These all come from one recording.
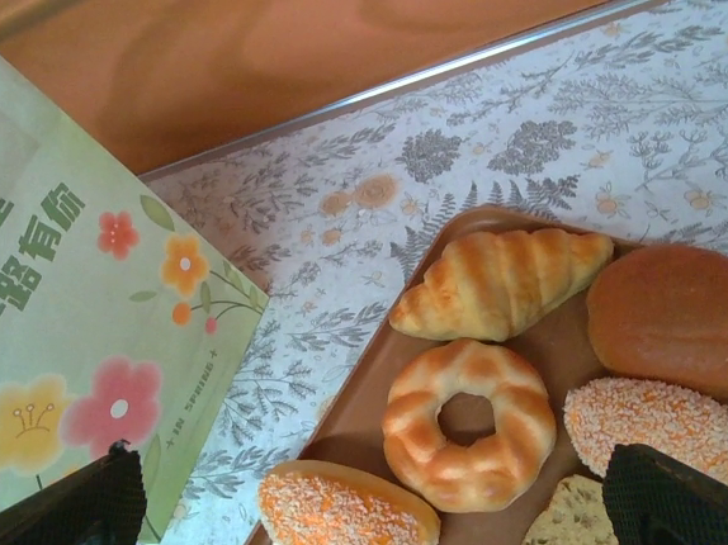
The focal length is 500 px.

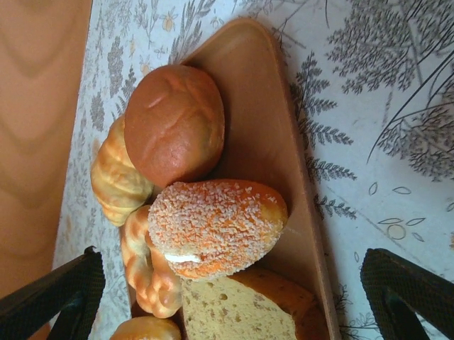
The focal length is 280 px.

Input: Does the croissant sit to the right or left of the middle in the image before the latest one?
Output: Right
